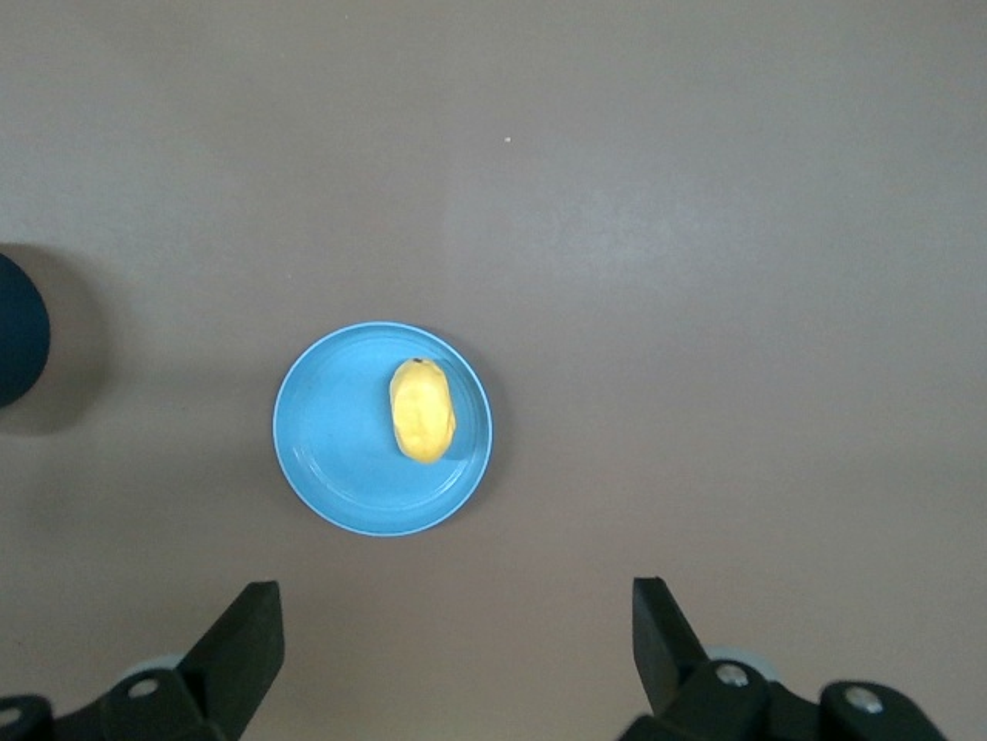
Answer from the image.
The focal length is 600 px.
what's the side-to-side gap from the fingers to the plate near (341, 459)
13.2cm left.
Is the plate near (341, 459) still farther away than 90cm along the line the tool tip is pointing?
No.
